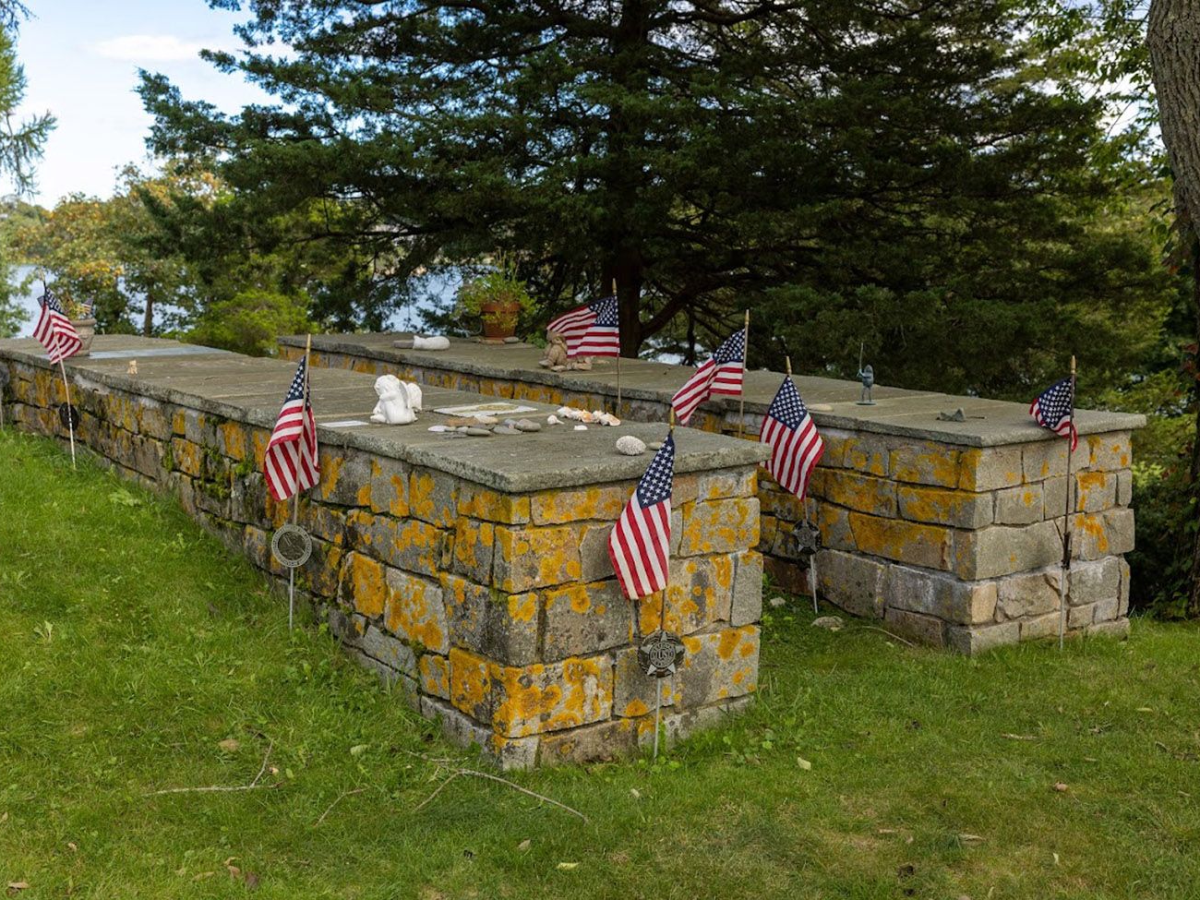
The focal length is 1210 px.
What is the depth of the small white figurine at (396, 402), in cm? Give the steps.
Endpoints: (373, 409), (421, 409)
Real span ≈ 21.8 cm
Span in the image = 421 - 373 = 48 px
Distance from the camera = focal length * real span / span in the image = 1210 * 21.8 / 48 = 549.5 cm
